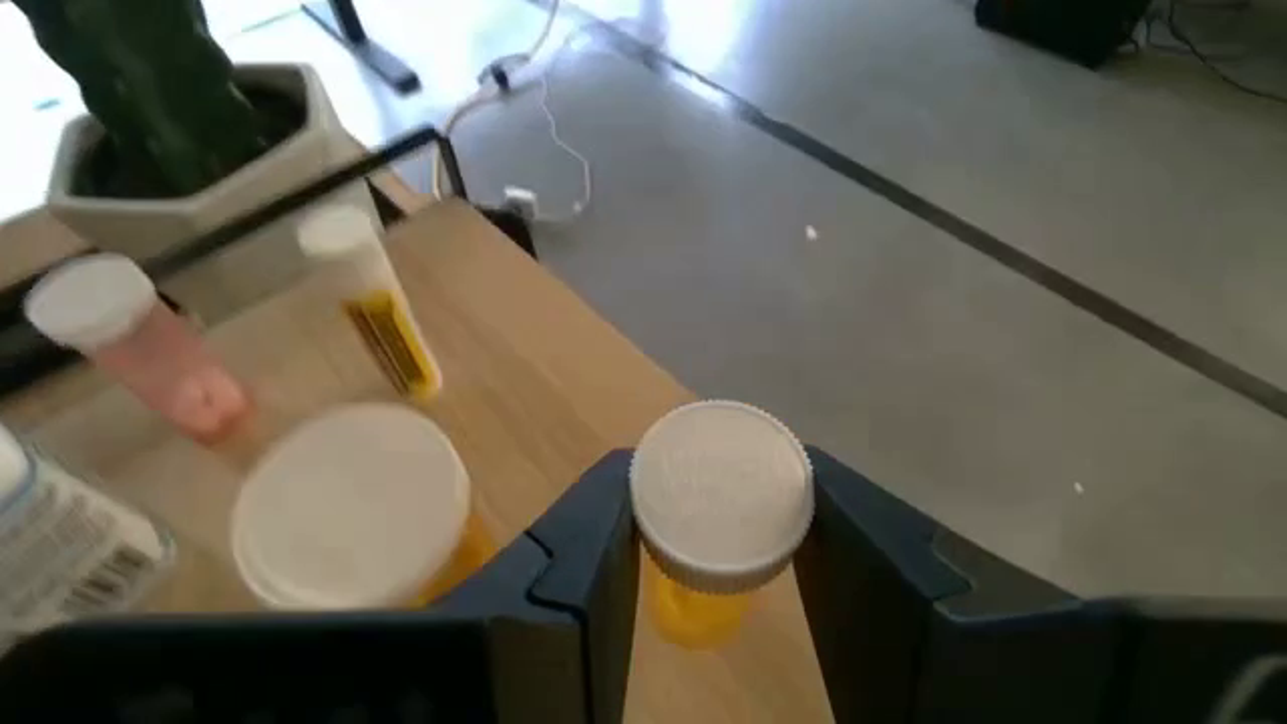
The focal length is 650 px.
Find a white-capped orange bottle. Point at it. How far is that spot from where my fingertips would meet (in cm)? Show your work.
Where the fingertips would meet: pixel (717, 474), depth ≈ 10.9 cm
White-capped orange bottle: pixel (718, 501), depth ≈ 8.8 cm
Forward = object depth - fingertip depth = 8.8 - 10.9 = -2.1 cm
Right of the fingertips ≈ -0.2 cm
Down from the fingertips ≈ 0.0 cm
Total distance = √(forward² + right² + down²) = √((-2.1)² + (-0.2)² + 0.0²) = 2.1 cm
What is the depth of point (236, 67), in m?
0.341
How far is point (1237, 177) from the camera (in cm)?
179.0
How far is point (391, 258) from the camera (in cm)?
26.4
